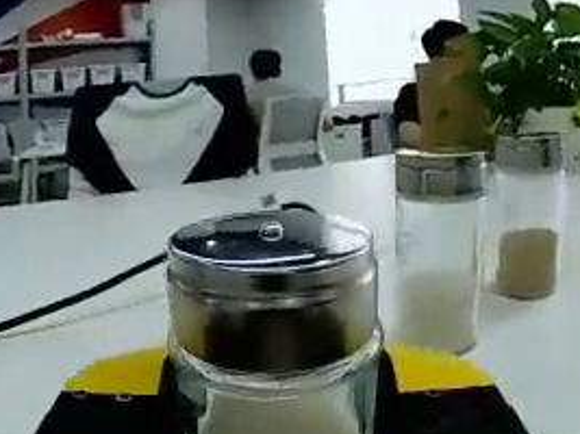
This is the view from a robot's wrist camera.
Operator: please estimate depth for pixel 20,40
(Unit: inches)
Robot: 145.3 in.
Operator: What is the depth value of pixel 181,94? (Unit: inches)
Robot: 42.5 in.
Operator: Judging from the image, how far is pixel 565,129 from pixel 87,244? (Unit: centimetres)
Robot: 84.8 cm.
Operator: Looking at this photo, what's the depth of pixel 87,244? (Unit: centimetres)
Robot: 54.3 cm.
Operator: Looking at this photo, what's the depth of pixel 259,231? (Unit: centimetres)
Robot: 9.8 cm.
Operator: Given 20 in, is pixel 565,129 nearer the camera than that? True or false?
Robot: False.
